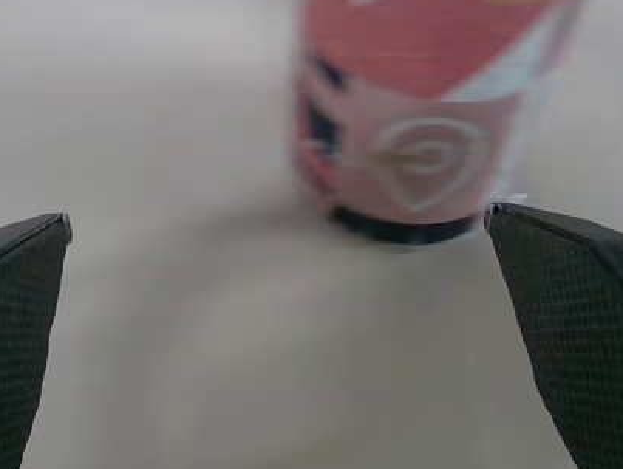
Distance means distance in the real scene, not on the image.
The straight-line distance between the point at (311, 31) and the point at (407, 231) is fifty-one millimetres.
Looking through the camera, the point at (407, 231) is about one hundred forty-five millimetres away.
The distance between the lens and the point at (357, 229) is one hundred forty-seven millimetres.
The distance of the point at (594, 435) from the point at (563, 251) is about twenty-three millimetres.
